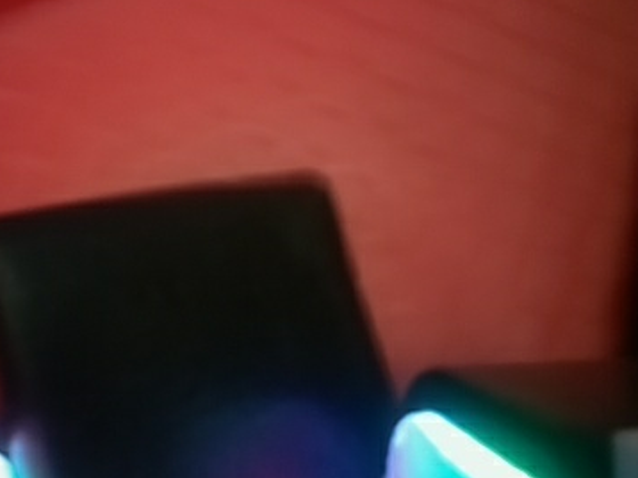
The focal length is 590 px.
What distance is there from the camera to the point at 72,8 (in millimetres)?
97

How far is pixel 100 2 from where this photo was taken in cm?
9.9

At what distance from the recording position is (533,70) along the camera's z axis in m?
0.12

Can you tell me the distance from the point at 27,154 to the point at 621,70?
0.12 meters

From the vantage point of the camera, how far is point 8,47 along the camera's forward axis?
9.4cm

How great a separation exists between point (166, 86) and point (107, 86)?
0.034 ft

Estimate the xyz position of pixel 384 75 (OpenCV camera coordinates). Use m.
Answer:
(0.012, -0.030, 0.111)

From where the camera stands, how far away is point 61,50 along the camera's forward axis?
0.10m

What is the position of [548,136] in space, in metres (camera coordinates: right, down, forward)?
(0.043, -0.019, 0.119)

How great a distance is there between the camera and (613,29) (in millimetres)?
125

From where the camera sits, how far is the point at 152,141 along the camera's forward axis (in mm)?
99

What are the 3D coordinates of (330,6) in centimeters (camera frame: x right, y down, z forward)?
(0.2, -4.3, 11.0)

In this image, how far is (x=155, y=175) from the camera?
0.323 ft

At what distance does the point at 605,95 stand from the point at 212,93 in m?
0.08

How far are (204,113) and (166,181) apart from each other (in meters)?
0.01

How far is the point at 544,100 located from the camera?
4.69 inches
